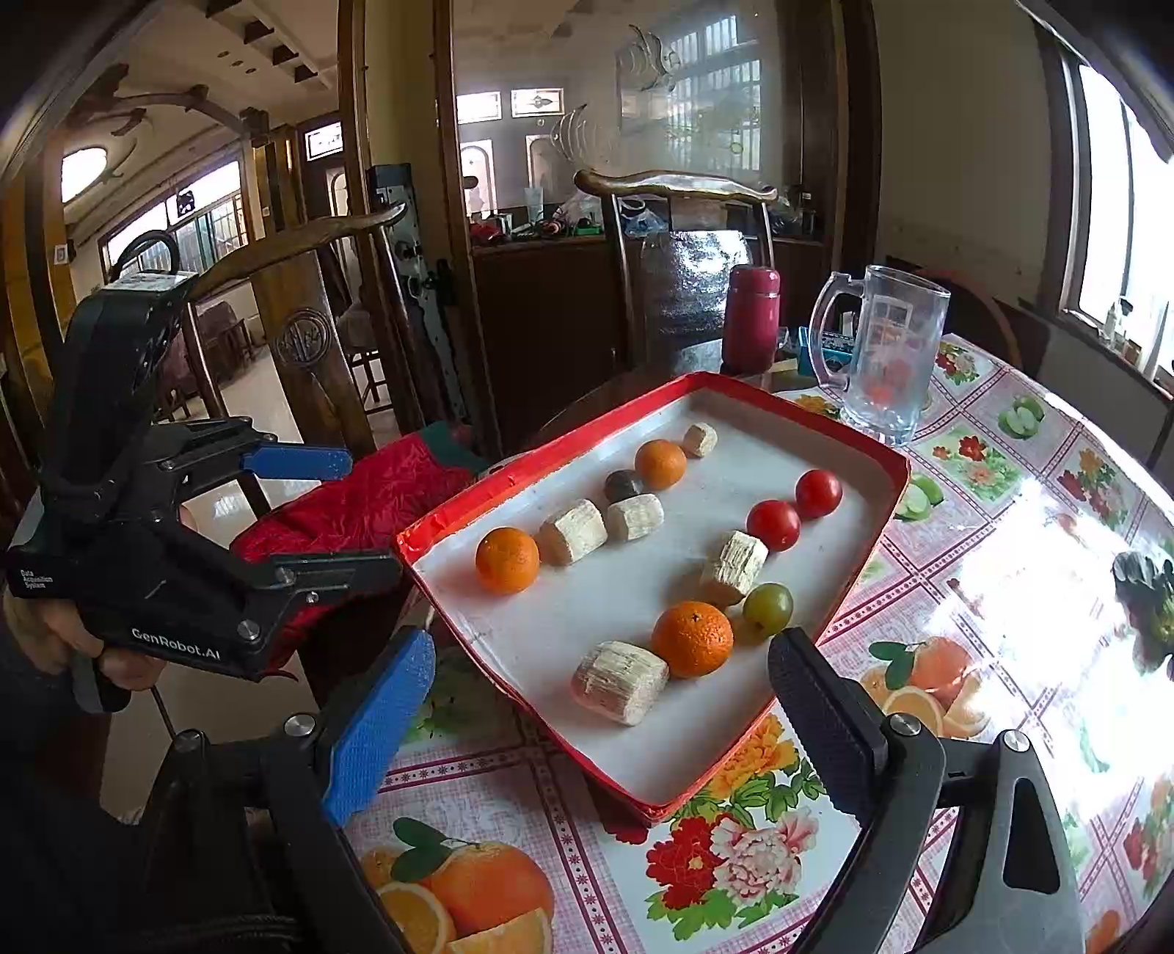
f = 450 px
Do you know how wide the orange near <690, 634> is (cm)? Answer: It's about 3.3 cm across.
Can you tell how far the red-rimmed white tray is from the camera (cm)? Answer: It's about 22.0 cm away.
